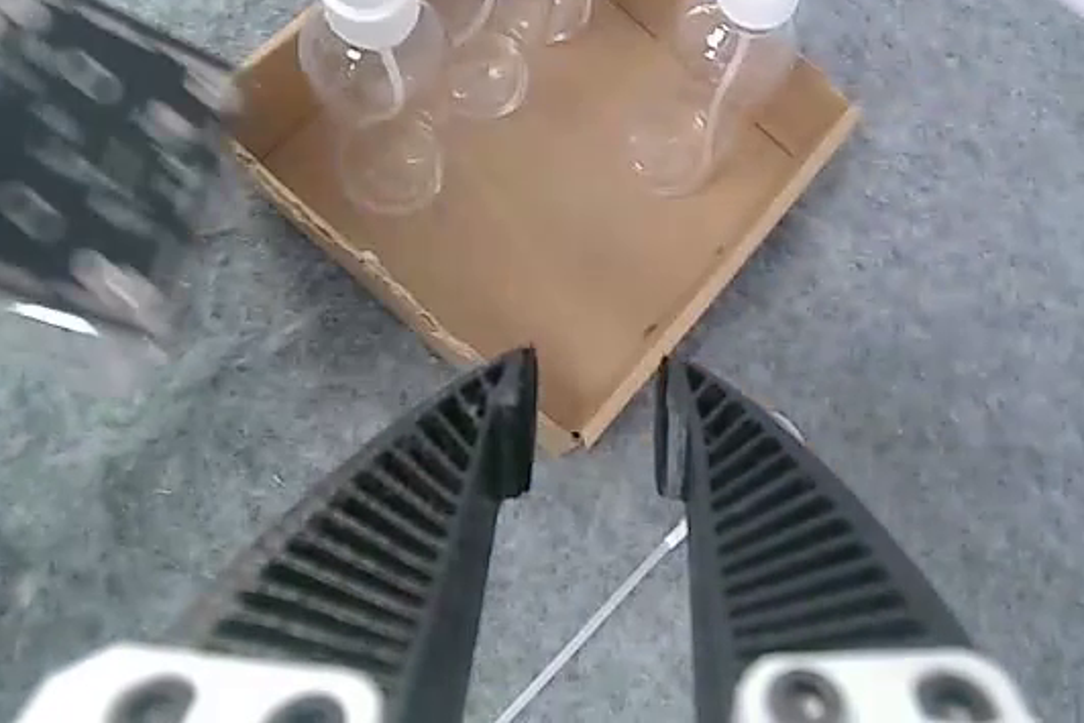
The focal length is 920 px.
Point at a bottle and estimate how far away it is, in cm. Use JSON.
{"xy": [736, 35], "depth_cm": 26.5}
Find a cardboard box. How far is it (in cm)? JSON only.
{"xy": [545, 245], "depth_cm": 35.6}
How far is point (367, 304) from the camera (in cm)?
32.7
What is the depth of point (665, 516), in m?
0.322
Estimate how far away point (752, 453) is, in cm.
10.8
